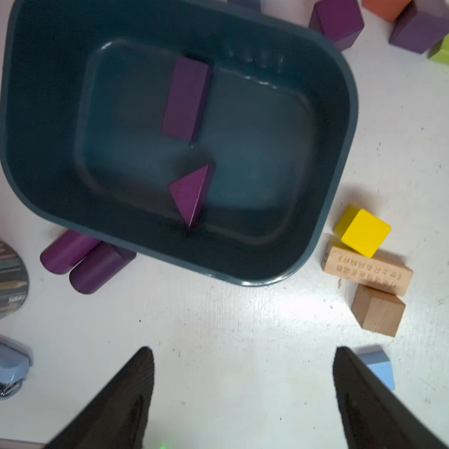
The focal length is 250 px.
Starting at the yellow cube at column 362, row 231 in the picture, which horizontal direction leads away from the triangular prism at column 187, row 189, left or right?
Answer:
right
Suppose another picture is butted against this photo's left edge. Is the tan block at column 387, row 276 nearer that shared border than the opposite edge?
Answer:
no
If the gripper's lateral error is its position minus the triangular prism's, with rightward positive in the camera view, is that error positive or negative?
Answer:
positive
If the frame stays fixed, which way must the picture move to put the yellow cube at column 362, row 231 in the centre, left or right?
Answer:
left
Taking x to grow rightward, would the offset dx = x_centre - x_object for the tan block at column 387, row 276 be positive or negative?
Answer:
negative
